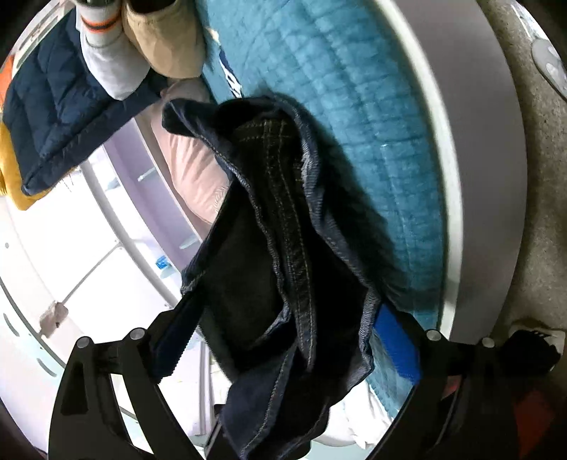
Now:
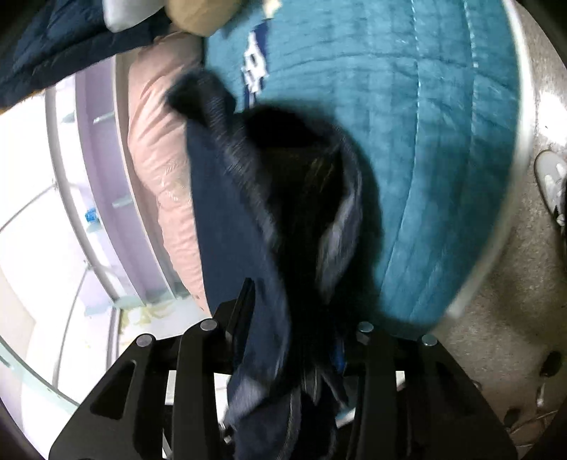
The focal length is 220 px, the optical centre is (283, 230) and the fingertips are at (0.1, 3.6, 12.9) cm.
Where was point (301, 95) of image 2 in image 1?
[254, 87]
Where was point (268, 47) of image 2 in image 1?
[230, 65]
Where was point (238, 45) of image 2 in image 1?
[220, 73]
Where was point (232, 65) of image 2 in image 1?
[226, 90]
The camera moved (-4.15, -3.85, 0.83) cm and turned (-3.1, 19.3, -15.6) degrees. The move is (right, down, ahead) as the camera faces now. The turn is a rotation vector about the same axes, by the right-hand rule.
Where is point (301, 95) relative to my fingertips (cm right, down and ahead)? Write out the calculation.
In image 1: (254, 87)
Lens distortion: large, but it has little effect on this depth
Corrected for the turn = (254, 87) rotated by (3.1, -19.3, 15.6) degrees = (219, 44)
Shift in x = 219 - 301 = -82 px
Pixels from centre = 219 - 283 = -64 px
Depth = (focal length * move right - pixels from centre * move ahead) / shift = (220 * (-4.15) - (-64) * 0.83) / (-82) = (-913 - (-53.12)) / (-82) = -859.88 / (-82) = 10.5 cm
Right of the camera: about 1.0 cm
Down from the camera: about -7.5 cm
From the fingertips = (right, down, depth) - fingertips = (1.0, -7.5, 10.5) - (0.1, 3.6, 12.9) = (0.9, -11.1, -2.4) cm
Would the fingertips close on that exact spot? no
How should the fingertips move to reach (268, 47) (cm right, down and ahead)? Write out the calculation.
In image 1: (230, 65)
Lens distortion: large, but it has little effect on this depth
Corrected for the turn = (230, 65) rotated by (3.1, -19.3, 15.6) degrees = (197, 4)
Shift in x = 197 - 268 = -71 px
Pixels from centre = 197 - 283 = -86 px
Depth = (focal length * move right - pixels from centre * move ahead) / shift = (220 * (-4.15) - (-86) * 0.83) / (-71) = (-913 - (-71.38)) / (-71) = -841.62 / (-71) = 11.9 cm
Right of the camera: about -1.1 cm
Down from the camera: about -13.4 cm
From the fingertips = (right, down, depth) - fingertips = (-1.1, -13.4, 11.9) - (0.1, 3.6, 12.9) = (-1.2, -17.0, -1.0) cm
Would the fingertips close on that exact spot? no
